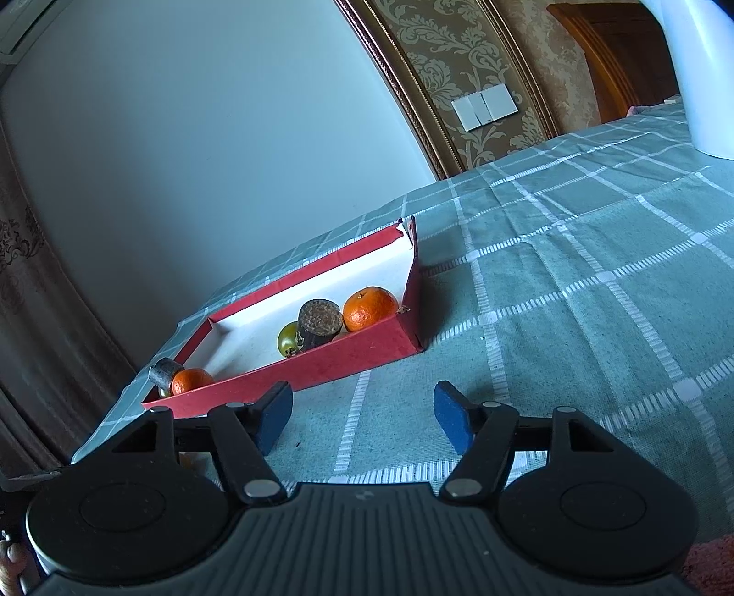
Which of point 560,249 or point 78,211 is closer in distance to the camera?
point 560,249

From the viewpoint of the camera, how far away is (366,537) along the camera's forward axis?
0.045 metres

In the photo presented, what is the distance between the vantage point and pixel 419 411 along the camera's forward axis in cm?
18.4

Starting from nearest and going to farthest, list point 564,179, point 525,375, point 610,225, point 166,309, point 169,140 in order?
point 525,375 < point 610,225 < point 564,179 < point 169,140 < point 166,309

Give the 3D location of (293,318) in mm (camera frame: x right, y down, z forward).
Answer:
(-78, 15, 384)

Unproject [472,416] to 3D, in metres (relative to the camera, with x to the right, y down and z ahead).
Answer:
(0.033, 0.033, 0.096)

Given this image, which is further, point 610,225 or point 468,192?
point 468,192

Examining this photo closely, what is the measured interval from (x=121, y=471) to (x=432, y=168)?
2.884 ft

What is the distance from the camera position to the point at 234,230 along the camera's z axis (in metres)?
0.931

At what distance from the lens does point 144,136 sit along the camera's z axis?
793 mm

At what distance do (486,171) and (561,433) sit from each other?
0.567m

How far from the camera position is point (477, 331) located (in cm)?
21.4

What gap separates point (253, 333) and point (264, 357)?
0.078 meters

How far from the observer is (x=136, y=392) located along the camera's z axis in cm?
48.6

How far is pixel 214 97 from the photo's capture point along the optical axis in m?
0.774

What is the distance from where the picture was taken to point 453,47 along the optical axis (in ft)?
2.263

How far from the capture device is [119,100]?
733mm

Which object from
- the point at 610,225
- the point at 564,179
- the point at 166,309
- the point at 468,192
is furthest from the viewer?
the point at 166,309

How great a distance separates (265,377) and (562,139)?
61.7 cm

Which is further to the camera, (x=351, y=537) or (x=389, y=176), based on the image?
(x=389, y=176)

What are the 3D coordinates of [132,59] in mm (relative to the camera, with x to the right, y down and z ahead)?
(-726, -775, 682)

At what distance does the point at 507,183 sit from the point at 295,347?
370 millimetres

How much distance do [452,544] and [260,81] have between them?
1.015 m
